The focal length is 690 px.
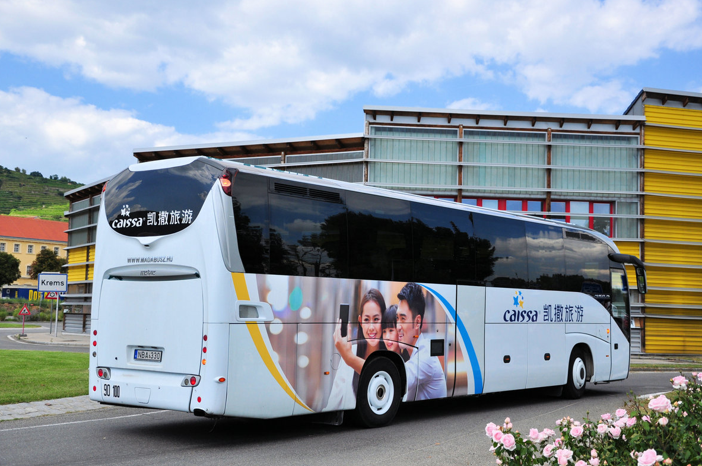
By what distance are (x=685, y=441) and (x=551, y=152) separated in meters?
25.4

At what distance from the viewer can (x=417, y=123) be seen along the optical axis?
28.7 metres

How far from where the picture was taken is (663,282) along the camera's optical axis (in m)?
28.8

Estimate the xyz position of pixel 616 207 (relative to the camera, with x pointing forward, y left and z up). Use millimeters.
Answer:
(28821, -11110, 1067)

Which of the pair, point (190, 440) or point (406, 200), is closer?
point (190, 440)

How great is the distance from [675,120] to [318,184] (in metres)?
24.6

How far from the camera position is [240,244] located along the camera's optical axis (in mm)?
8331

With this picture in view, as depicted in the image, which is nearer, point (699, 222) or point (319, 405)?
point (319, 405)

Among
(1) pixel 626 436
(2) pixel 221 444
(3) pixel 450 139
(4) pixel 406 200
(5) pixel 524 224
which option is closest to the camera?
(1) pixel 626 436

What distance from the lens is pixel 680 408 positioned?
5.65 meters

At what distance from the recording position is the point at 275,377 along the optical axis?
336 inches

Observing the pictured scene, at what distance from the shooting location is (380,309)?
33.3 ft

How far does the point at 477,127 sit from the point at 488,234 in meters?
16.9

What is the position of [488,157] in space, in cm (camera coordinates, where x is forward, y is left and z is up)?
(2851, -566, 311)

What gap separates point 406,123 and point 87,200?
20.4 m

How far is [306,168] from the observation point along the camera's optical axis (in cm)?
2968

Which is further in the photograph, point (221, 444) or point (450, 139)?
point (450, 139)

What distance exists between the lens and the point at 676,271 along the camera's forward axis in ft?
94.8

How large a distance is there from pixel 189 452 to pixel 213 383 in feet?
2.91

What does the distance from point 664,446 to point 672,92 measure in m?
27.9

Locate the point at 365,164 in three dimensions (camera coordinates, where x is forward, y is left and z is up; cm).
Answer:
(2835, -61, 280)

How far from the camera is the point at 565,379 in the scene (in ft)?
47.3

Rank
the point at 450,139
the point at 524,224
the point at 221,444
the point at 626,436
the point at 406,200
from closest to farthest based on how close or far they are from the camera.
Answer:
1. the point at 626,436
2. the point at 221,444
3. the point at 406,200
4. the point at 524,224
5. the point at 450,139
